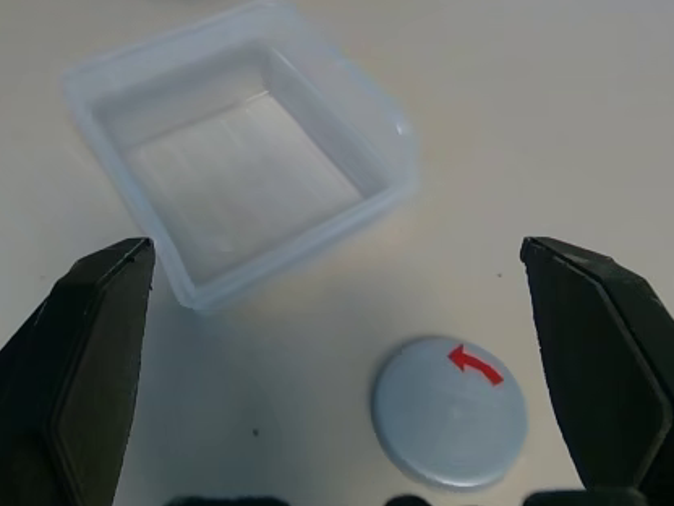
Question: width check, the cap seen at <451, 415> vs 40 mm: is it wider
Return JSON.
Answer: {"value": true}

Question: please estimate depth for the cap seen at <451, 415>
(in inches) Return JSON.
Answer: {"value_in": 8.6}

